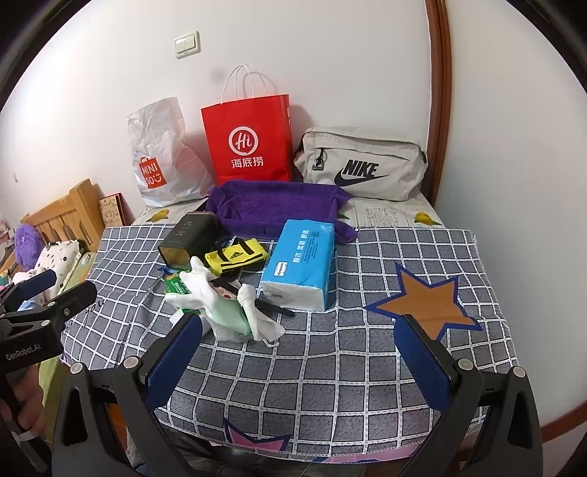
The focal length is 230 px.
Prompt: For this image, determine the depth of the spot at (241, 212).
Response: Its depth is about 21.6 inches.

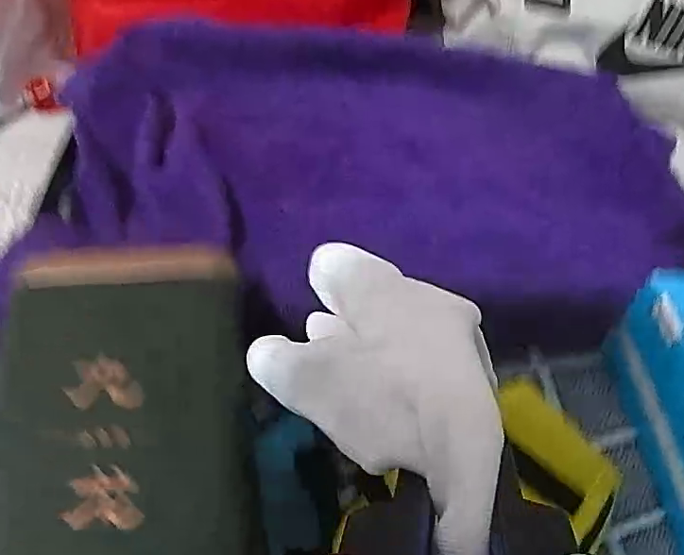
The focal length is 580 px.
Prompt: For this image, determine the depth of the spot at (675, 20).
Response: Its depth is about 13.8 inches.

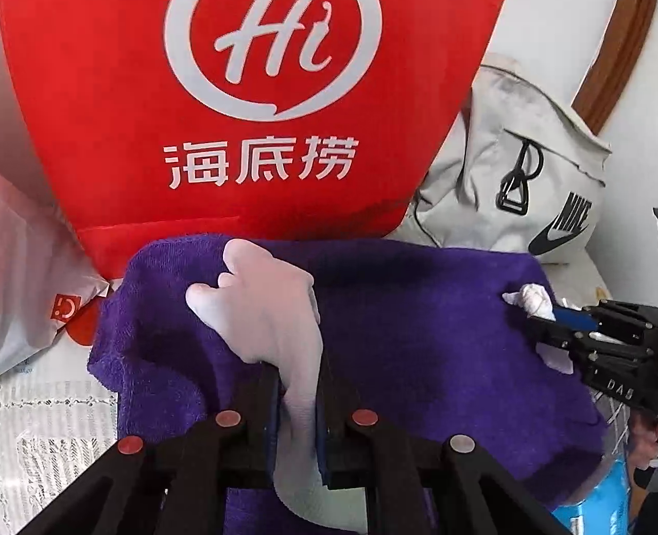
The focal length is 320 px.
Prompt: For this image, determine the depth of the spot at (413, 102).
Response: Its depth is about 5.6 inches.

